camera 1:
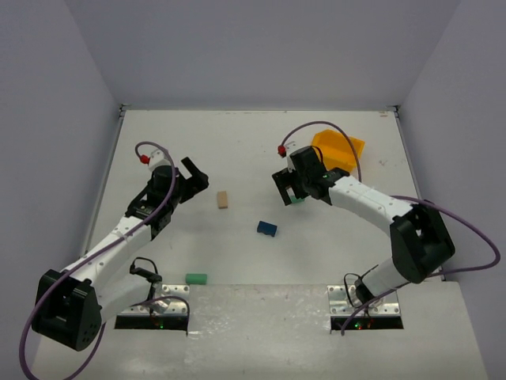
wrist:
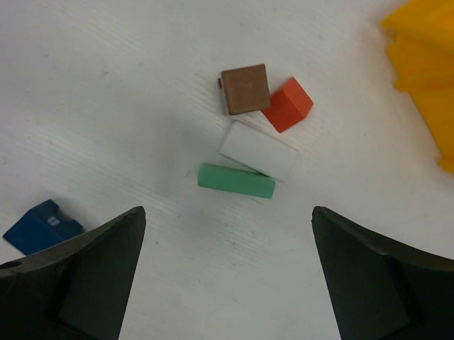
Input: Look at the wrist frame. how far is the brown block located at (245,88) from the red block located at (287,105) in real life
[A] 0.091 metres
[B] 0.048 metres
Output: [B]
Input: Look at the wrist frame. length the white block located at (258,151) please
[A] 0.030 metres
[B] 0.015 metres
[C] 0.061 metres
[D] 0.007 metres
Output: [C]
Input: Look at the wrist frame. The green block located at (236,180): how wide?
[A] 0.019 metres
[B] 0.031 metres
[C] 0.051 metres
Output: [A]
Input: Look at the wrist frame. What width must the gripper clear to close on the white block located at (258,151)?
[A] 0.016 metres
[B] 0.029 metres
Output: [B]
